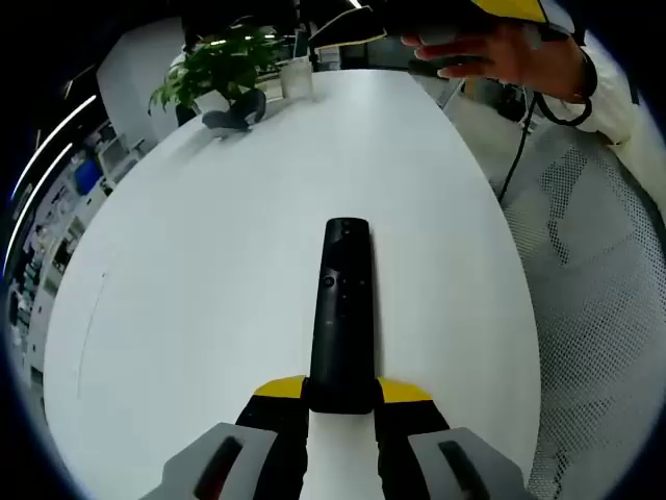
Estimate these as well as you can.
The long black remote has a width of 0.034 meters.
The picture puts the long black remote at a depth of 0.107 meters.
